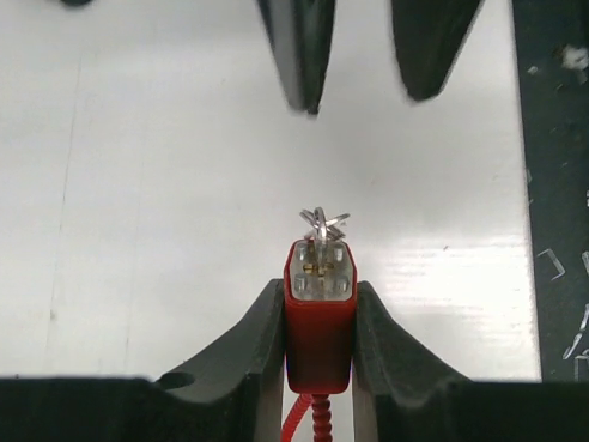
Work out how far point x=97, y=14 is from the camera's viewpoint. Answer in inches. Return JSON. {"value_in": 11.3}
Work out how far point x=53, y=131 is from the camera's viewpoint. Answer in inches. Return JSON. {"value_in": 10.9}
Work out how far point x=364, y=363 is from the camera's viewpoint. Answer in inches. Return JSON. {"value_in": 3.3}
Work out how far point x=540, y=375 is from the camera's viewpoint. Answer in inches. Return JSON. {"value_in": 7.1}
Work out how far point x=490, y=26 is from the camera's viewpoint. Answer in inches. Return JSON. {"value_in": 8.5}
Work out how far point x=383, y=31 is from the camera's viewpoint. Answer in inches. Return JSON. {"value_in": 9.1}
